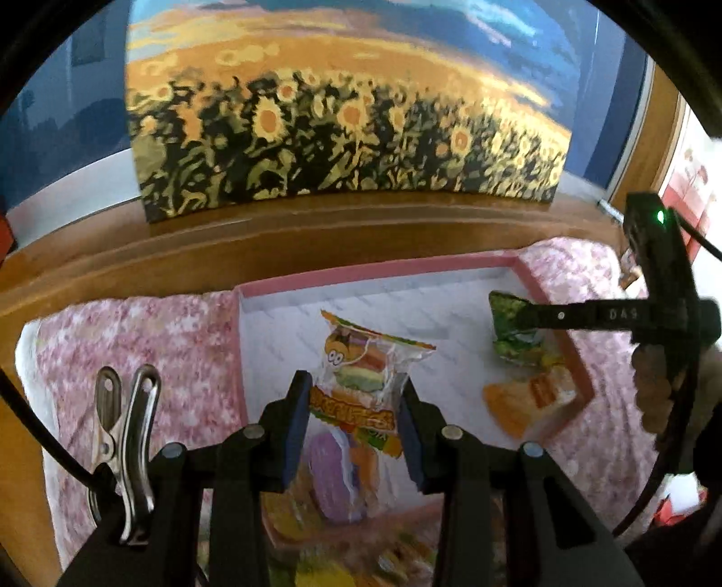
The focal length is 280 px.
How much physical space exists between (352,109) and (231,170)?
0.101 m

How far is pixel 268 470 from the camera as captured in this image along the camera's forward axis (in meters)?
0.064

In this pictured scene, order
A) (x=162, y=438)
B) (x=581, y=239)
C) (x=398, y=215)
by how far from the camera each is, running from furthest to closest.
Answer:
(x=581, y=239), (x=398, y=215), (x=162, y=438)

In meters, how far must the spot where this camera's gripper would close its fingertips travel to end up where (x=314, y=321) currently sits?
0.089

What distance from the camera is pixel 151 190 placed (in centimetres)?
15.2

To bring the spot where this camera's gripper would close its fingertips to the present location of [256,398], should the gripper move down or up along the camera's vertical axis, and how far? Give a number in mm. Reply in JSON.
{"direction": "down", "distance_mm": 24}

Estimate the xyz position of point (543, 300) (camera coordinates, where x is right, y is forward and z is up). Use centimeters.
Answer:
(19.9, 23.3, 0.8)

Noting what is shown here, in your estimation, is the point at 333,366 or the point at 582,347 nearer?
the point at 333,366

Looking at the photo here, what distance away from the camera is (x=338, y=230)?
0.672 feet

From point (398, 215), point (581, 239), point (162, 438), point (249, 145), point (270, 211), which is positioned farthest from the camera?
point (581, 239)

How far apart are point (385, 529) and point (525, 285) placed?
262mm

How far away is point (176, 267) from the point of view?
17.5 centimetres

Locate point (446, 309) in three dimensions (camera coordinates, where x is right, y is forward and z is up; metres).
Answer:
(0.088, 0.238, -0.002)

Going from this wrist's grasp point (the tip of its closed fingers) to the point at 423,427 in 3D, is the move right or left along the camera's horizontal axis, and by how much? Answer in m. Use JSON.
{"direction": "right", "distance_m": 0.024}

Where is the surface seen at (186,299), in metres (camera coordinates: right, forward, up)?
(-0.126, 0.187, 0.007)

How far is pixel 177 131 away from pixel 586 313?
0.309 metres

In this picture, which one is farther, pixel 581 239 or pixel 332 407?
pixel 581 239

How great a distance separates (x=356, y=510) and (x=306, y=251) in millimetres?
180

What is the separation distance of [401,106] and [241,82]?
0.125 meters

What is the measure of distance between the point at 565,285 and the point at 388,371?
0.331 meters

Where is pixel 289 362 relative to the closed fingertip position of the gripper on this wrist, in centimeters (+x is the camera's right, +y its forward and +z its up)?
(-4.2, 5.8, -0.4)

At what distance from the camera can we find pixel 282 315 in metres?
0.209

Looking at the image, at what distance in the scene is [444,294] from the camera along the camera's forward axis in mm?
248

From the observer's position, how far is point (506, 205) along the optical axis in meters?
0.268

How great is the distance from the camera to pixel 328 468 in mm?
137

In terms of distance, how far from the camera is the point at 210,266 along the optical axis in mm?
187

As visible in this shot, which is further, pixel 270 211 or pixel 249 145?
pixel 270 211
